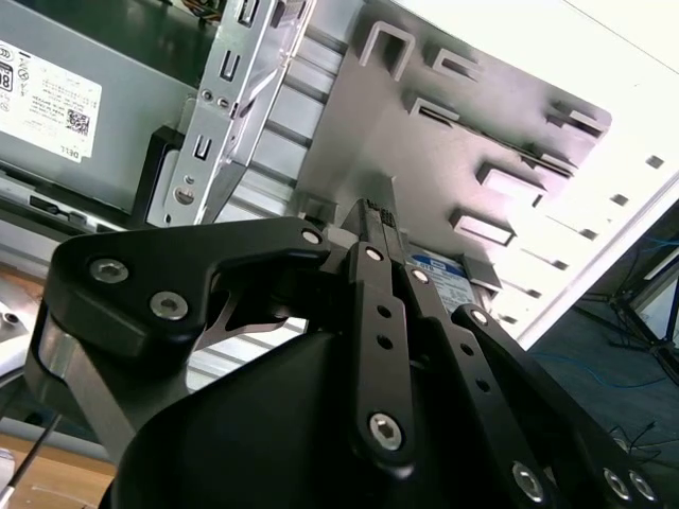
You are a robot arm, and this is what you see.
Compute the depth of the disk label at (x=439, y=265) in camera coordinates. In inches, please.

14.9 inches

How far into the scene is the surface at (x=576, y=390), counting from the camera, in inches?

66.0 inches

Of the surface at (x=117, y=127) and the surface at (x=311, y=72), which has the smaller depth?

the surface at (x=117, y=127)

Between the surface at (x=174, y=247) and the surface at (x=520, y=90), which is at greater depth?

the surface at (x=520, y=90)

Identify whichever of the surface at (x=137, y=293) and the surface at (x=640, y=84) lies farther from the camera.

the surface at (x=640, y=84)

